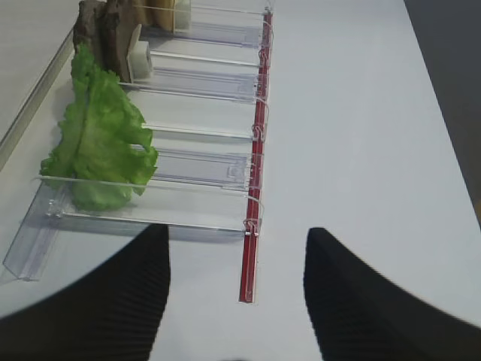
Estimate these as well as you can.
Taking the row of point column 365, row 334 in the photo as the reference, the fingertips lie above it.
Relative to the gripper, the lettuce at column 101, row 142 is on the left.
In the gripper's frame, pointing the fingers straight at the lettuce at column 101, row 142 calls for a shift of 11.2 cm left and 2.1 cm down.
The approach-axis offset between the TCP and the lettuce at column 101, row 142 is 18.0 cm.
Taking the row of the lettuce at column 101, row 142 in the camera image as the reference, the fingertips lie below it.
